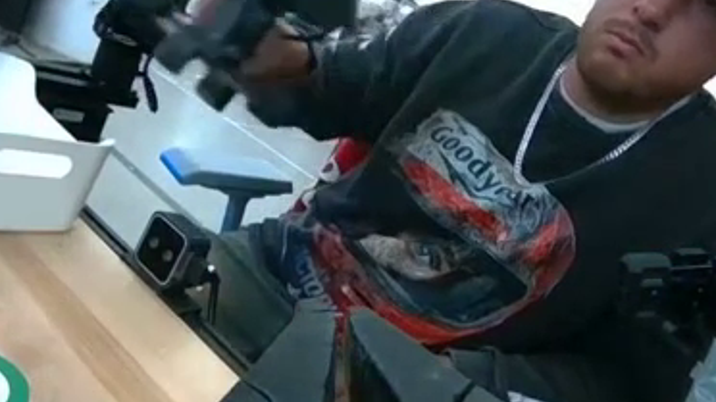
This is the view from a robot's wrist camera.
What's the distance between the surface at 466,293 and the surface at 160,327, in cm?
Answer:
About 27.6 centimetres
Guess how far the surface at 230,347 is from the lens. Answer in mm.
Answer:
About 433 millimetres
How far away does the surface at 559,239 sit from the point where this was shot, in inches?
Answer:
About 21.3 inches
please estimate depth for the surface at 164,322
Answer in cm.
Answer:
About 41.6 centimetres
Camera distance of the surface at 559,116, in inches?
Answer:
About 22.3 inches
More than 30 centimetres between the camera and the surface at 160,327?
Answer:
Yes
